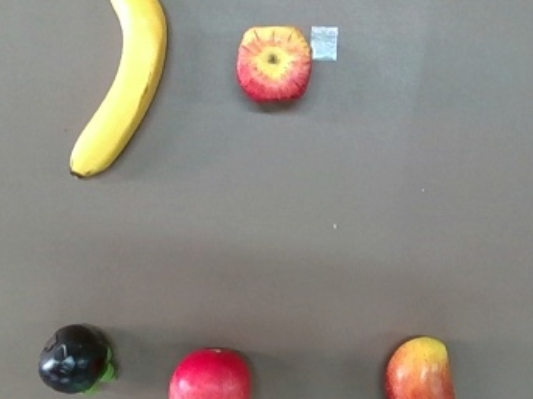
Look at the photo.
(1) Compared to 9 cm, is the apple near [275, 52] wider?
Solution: No
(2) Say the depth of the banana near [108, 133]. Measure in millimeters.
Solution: ~529 mm
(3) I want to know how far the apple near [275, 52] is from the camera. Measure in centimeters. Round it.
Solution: ~50 cm
